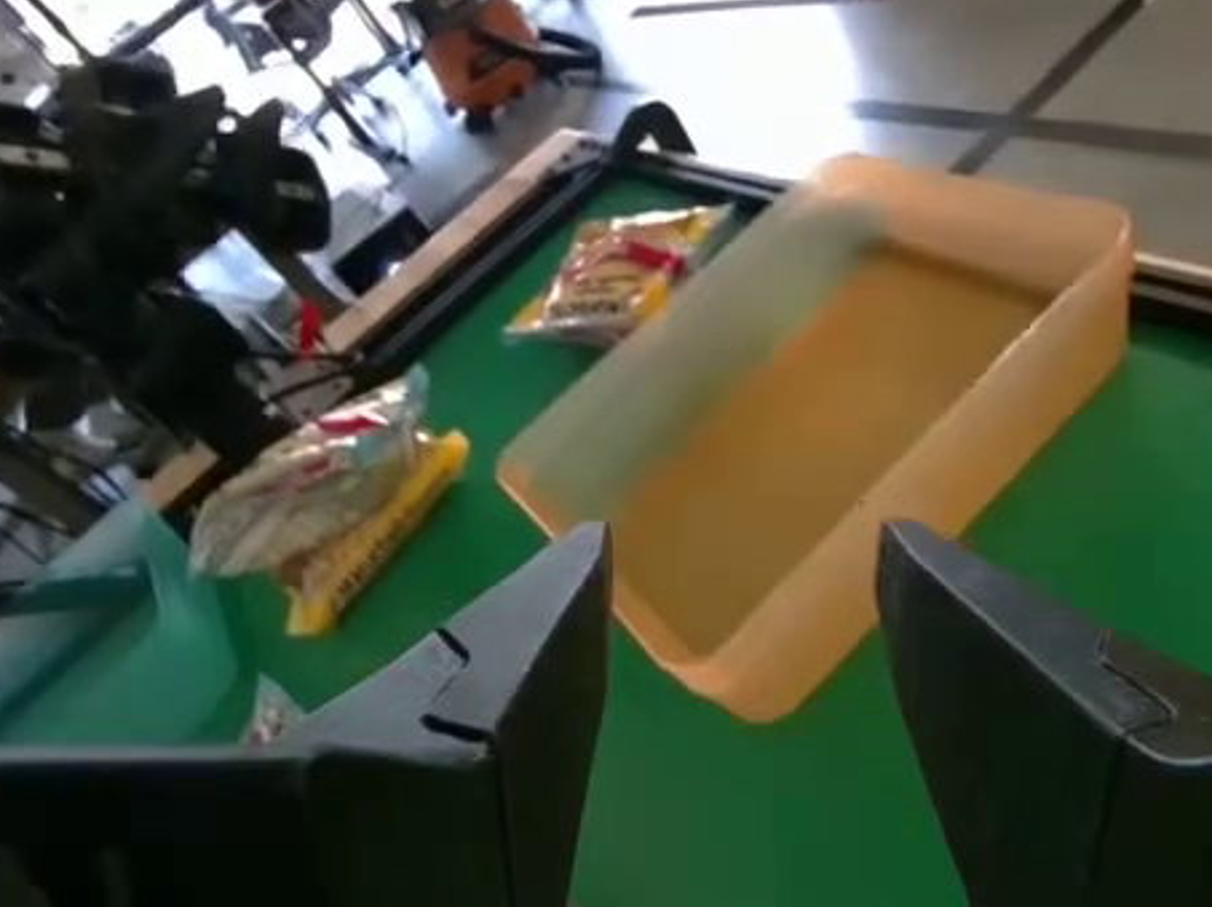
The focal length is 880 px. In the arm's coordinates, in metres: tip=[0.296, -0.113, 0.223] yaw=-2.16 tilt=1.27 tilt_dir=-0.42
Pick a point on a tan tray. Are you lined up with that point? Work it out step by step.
Tan tray: pixel (849, 399)
Where the gripper would land if lowered vertically: below the image
Error right in the image ≈ -0.025 m
Error up in the image ≈ 0.275 m
Image right, in the arm's axes = (cos(yaw), sin(yaw)) = (cos(-2.16), sin(-2.16)) = (-0.556, -0.831)
Image up, in the arm's axes = (-sin(yaw), cos(yaw)) = (0.831, -0.556)
Move = error right × image right + error up × image up = -0.025 × (-0.556, -0.831) + 0.275 × (0.831, -0.556) = (0.242, -0.132) m
New position = tip + move = (0.296, -0.113) + (0.242, -0.132) = (0.538, -0.245) m
Distance to move = √(0.242² + (-0.132)²) = 0.276 m
Lined up (within 0.02 m)? 0.276 ≥ 0.02, so no
